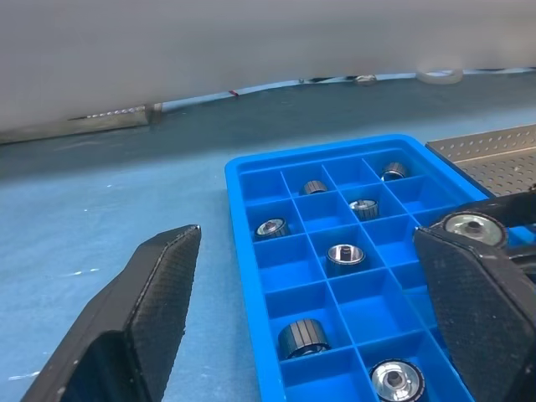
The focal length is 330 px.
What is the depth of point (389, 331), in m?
0.252
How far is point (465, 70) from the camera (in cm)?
72.4
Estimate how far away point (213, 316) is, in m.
0.282
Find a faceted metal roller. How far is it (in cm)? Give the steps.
Pixel: (395, 171)
Opposite edges: (381, 173), (406, 168)
Apparent size = √((406 - 381)² + (173 - 168)²) = 25 px
Physical size ≈ 3.1 cm
Depth = focal length · physical size / apparent size = 330 · 3.1 / 25 = 40.9 cm
